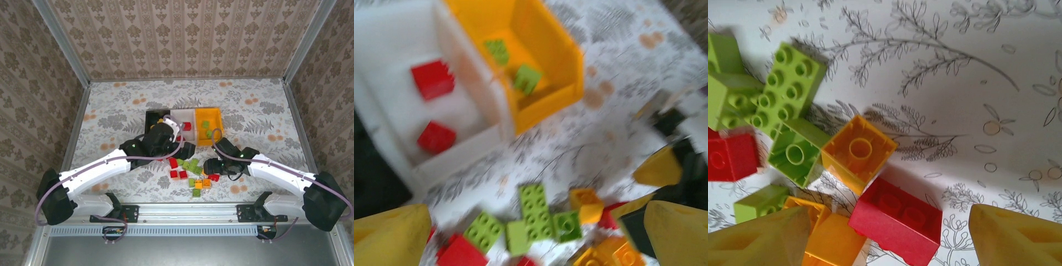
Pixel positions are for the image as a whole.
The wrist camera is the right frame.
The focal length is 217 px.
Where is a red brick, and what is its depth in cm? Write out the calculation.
Position in the image: (898, 218)
Edges: (857, 201), (939, 245)
Size in pixels = √((939 - 857)² + (245 - 201)²) = 93 px
Real size ≈ 4.7 cm
Distance from the camera = focal length × real size / size in pixels = 217 × 4.7 / 93 = 11.0 cm
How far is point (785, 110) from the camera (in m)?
0.14
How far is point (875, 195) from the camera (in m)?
0.12
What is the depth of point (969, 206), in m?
0.13
